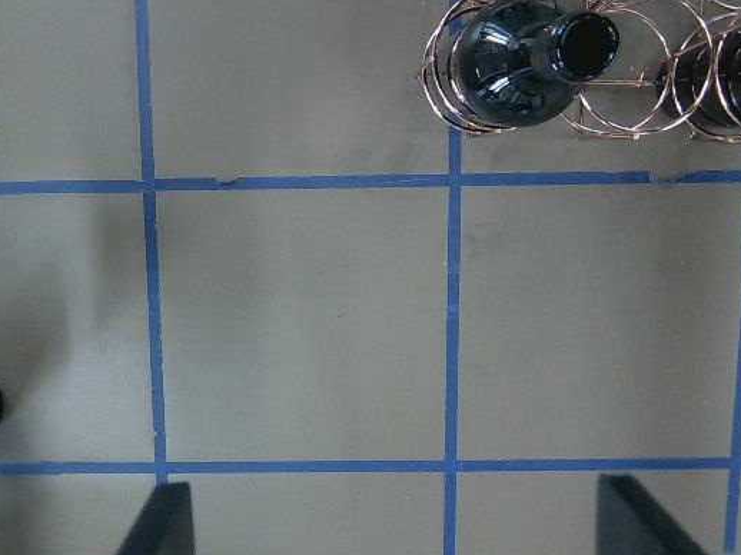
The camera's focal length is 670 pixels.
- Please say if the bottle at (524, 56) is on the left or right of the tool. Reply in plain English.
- To center on the bottle at (524, 56), the arm must translate right.
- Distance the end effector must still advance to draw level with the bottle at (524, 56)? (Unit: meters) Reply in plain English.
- The along-axis distance from the fingertips to the bottle at (524, 56) works out to 0.186 m.
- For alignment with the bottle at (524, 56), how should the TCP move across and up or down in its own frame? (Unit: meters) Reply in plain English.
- The alignment correction needed for the bottle at (524, 56) in the gripper's own frame is 0.079 m right and 0.134 m up.
